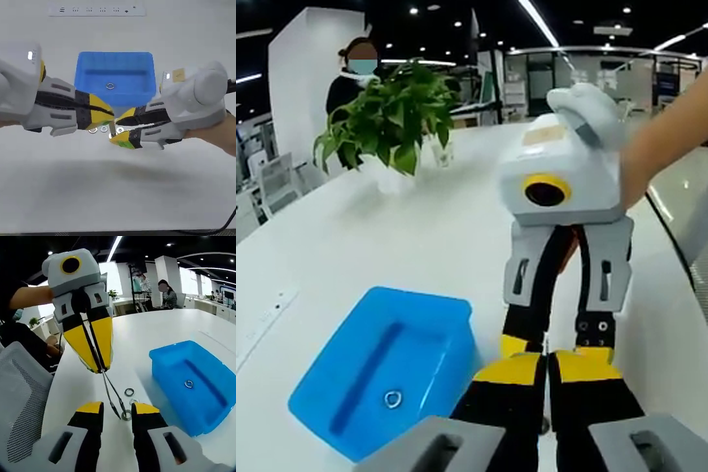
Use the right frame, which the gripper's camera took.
Does the point at 401,157 or the container at 345,384 sit farther from the camera?

The point at 401,157 is more distant.

what's the real distance the washer at 394,399 to the container at 345,384
No need to be exact.

The distance is about 6 cm.

If you measured from the camera, would the washer at 394,399 or the point at 645,107 be closer?

The washer at 394,399, it seems.

